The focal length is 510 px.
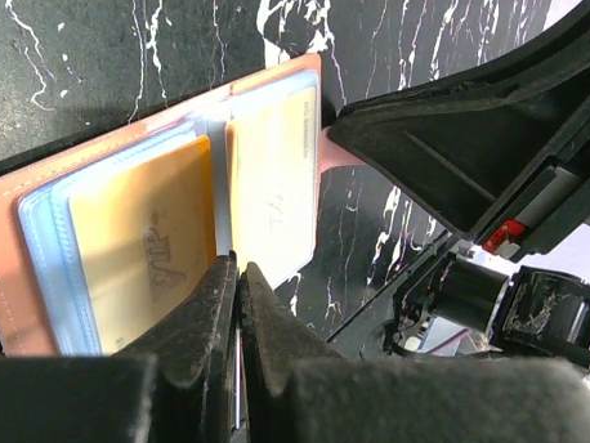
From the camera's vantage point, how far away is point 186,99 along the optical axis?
6.47 inches

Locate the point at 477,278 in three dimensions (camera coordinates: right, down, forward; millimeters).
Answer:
(168, 53, 490)

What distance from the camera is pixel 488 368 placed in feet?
0.115

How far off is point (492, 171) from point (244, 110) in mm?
106

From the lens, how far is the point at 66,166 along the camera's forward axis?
128 mm

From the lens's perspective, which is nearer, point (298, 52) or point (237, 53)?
point (237, 53)

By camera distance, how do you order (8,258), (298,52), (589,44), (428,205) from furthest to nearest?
(428,205) → (298,52) → (589,44) → (8,258)

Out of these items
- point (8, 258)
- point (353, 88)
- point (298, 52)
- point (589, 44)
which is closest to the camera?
point (8, 258)

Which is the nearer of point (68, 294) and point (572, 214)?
point (68, 294)

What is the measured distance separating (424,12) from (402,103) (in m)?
0.116

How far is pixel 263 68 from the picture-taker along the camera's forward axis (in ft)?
0.637

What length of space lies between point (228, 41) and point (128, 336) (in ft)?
0.349

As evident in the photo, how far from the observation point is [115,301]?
0.153 metres

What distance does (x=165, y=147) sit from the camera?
15.4 centimetres

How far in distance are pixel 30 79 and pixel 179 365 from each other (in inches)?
3.40

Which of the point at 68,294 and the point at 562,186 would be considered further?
the point at 562,186

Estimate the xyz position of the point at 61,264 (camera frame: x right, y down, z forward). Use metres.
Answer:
(-0.064, 0.012, 0.133)

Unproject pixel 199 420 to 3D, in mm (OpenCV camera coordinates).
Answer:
(-10, 21, 52)

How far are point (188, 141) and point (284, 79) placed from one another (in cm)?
5.7

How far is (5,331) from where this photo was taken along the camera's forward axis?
0.128 m

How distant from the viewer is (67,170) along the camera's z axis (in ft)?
0.423

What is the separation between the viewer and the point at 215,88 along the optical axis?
17.4 cm

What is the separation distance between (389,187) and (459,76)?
0.424ft
